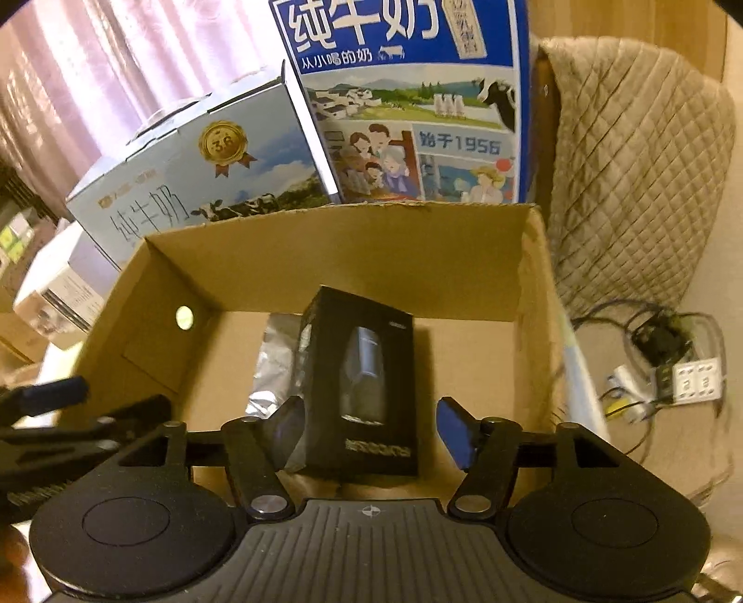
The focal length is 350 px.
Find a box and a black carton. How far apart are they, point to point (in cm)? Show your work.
Box: pixel (470, 271), depth ~ 24.3 cm
Black carton: pixel (354, 371), depth ~ 22.4 cm
Offset in the image plane ~ 10.7 cm
Depth offset = 24.3 - 22.4 = 1.9 cm
Total distance = sqrt(offset in the image plane**2 + depth offset**2) = sqrt(10.7**2 + 1.9**2) = 10.9 cm
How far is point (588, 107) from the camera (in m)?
0.291
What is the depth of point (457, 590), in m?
0.037
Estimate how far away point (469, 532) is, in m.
0.049
